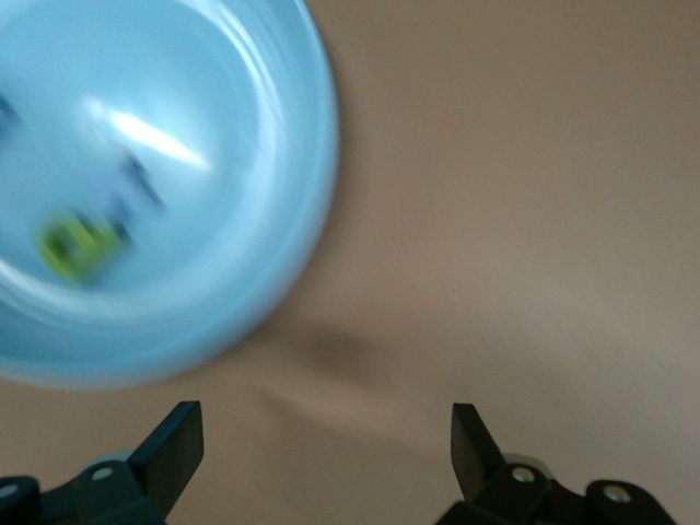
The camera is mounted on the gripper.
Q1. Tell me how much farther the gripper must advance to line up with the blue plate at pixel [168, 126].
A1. 2.2 cm.

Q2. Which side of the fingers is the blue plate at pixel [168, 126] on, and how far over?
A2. Left: 6.7 cm.

